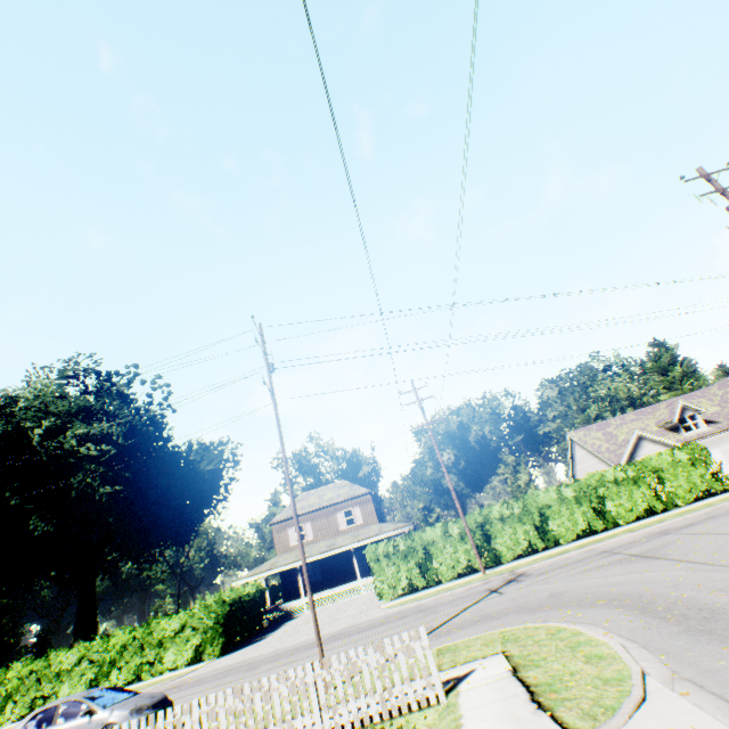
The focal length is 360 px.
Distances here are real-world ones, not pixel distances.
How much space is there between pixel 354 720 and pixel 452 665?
105 inches

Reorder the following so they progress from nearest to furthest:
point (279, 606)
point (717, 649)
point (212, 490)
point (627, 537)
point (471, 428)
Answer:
point (717, 649) → point (627, 537) → point (279, 606) → point (212, 490) → point (471, 428)

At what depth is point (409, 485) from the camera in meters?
74.9

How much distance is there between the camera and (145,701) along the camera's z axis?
10.9 m

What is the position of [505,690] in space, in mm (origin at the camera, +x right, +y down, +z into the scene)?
(2564, 5949, 6645)

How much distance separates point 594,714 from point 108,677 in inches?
1105

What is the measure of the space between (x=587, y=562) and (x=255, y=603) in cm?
2458

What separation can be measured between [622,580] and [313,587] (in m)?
28.9

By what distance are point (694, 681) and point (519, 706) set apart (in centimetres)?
255

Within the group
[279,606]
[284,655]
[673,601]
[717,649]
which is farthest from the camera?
[279,606]

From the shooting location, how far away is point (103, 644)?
73.3 ft

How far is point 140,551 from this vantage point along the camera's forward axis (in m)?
46.8

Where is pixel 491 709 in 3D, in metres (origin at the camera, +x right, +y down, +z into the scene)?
(2.15, 5.84, 6.18)

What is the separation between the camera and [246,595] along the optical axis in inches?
1094

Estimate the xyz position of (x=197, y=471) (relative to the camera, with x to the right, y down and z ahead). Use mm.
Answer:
(-23377, 14920, 51062)

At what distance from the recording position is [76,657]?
2205cm

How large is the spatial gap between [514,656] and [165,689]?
58.7 feet

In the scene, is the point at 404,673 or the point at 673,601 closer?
the point at 404,673

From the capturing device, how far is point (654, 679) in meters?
5.69

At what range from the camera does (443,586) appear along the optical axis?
2061 centimetres

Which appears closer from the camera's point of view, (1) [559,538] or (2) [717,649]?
(2) [717,649]

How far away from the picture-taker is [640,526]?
19156 mm

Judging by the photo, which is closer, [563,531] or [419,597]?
[419,597]
